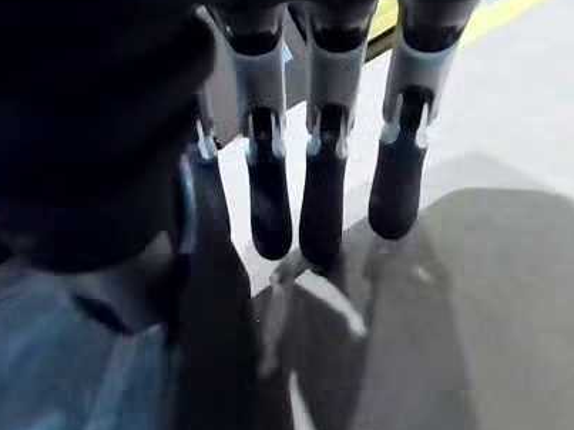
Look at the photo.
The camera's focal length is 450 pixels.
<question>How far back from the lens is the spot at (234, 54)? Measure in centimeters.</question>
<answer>10.9</answer>
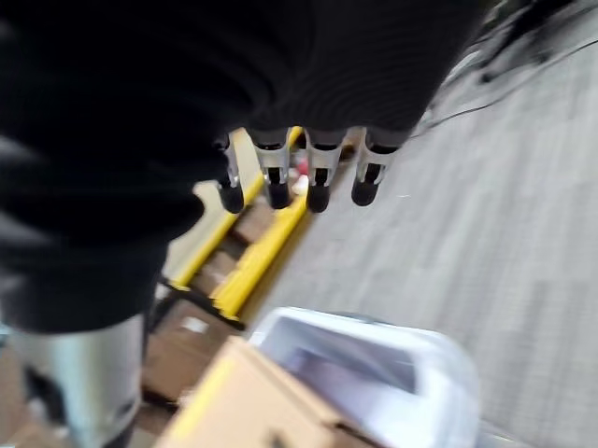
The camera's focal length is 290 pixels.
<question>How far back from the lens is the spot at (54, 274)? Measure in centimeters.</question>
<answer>6.2</answer>
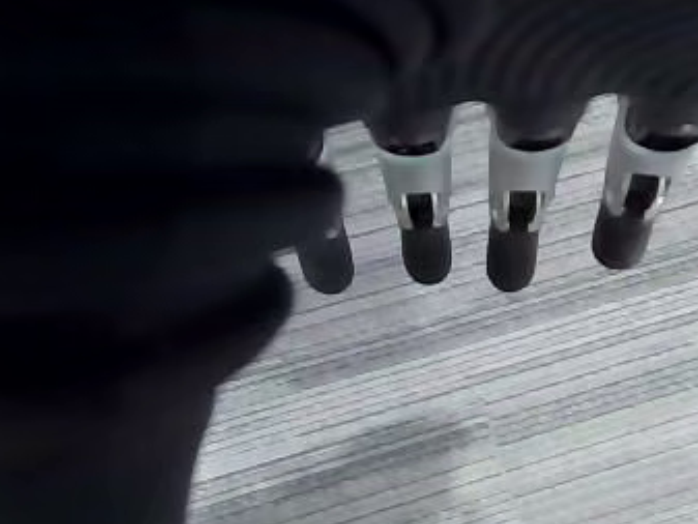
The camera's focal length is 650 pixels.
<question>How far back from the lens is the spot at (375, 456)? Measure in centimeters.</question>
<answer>53.6</answer>
